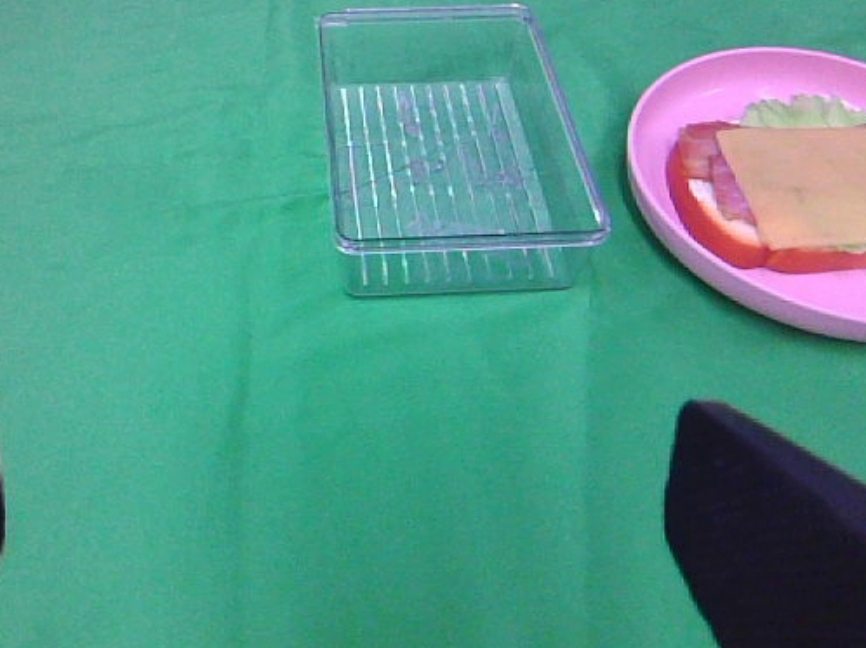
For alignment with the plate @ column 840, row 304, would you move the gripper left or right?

right

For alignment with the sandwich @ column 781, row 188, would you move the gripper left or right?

right

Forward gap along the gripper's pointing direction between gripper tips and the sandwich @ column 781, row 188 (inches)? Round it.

around 13 in

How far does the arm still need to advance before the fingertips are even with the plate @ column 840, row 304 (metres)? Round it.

around 0.29 m

